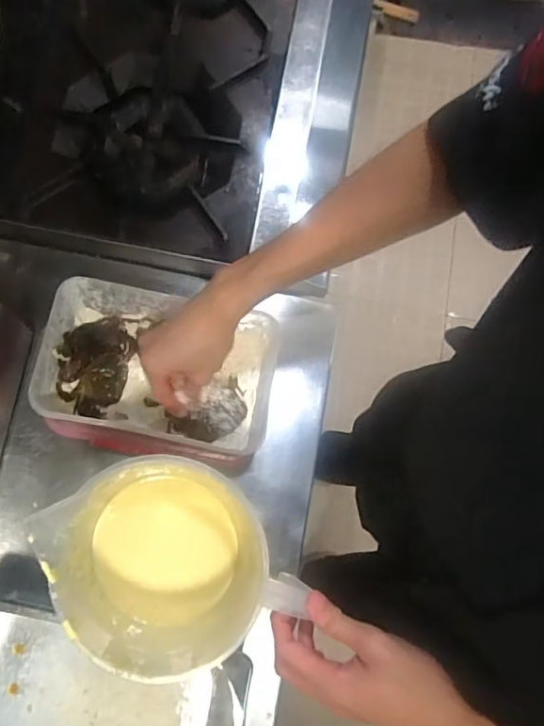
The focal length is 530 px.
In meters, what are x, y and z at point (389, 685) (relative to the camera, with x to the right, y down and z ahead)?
(0.077, 0.227, 0.379)

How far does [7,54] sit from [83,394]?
445mm

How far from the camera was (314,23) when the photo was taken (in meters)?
0.731

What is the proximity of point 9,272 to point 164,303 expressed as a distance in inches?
9.17

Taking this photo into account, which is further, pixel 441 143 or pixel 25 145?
pixel 25 145

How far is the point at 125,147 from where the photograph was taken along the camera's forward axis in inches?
26.06

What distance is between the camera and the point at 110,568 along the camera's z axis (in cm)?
47.0

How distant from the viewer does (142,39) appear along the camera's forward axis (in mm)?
687

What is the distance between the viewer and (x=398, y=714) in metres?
0.374

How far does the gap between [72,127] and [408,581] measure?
64.9 cm

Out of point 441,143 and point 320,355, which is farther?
point 320,355

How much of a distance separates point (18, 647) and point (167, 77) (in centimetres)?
71.9

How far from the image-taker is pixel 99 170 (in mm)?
642

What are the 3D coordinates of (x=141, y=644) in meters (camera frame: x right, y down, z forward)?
(-0.111, 0.233, 0.413)

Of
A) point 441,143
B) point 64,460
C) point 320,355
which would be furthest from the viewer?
point 320,355

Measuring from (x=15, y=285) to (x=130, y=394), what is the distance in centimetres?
22.6

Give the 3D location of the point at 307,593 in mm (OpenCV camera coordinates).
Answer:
(23, 181, 414)

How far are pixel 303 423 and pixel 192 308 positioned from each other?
25.2 centimetres

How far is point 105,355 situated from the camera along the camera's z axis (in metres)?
0.596

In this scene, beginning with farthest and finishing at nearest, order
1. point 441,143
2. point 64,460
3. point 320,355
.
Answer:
point 320,355 → point 64,460 → point 441,143

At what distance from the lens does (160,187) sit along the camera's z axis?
2.120 ft

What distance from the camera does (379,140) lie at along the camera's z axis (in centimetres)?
170.3
